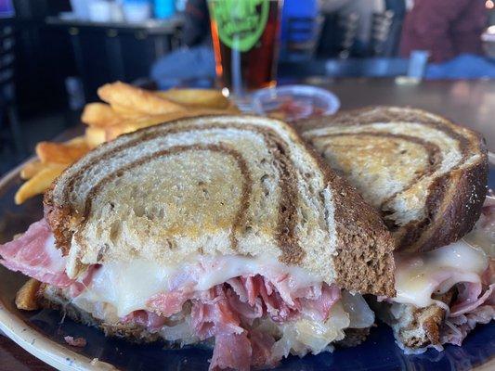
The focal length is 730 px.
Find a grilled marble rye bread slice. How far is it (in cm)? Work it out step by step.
Pixel: (220, 202)
Endpoints: (56, 183), (382, 222)
Apparent size = √((382 - 56)² + (222 - 183)²) = 328 px
Actual size ≈ 11.5 cm
Depth = focal length · actual size / apparent size = 730 · 11.5 / 328 = 25.6 cm
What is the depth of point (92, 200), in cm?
26.3
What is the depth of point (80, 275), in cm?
25.4
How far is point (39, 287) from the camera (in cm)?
26.0
